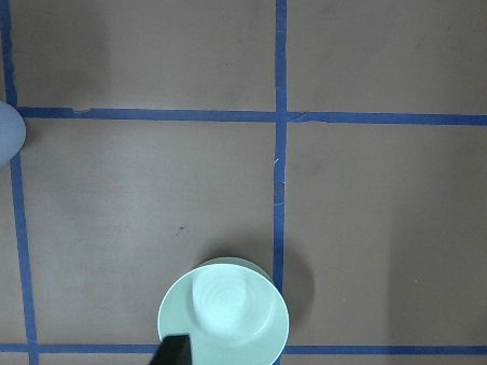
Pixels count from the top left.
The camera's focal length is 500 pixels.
Measured at the fingertips, my distance to the mint-green bowl at (226, 303) is 35.6 centimeters.
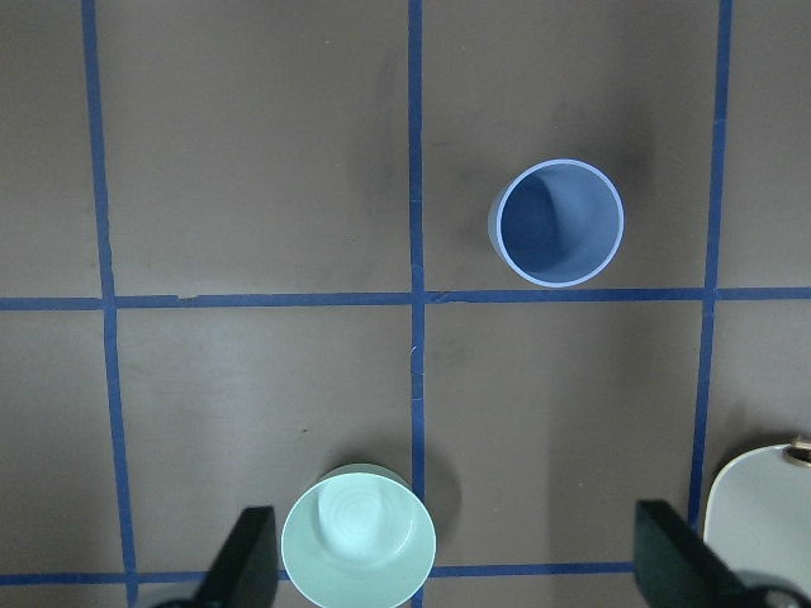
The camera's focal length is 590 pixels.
Measured at the fingertips, my distance to the mint-green bowl at (359, 537) is 36.8 centimeters.
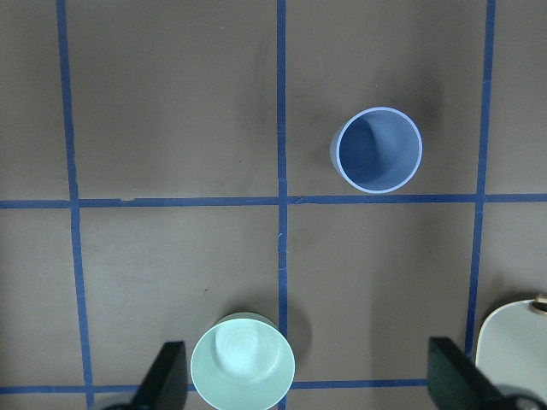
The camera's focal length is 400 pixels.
Measured at the fingertips, my distance to the mint-green bowl at (242, 366) is 37.1 centimeters.
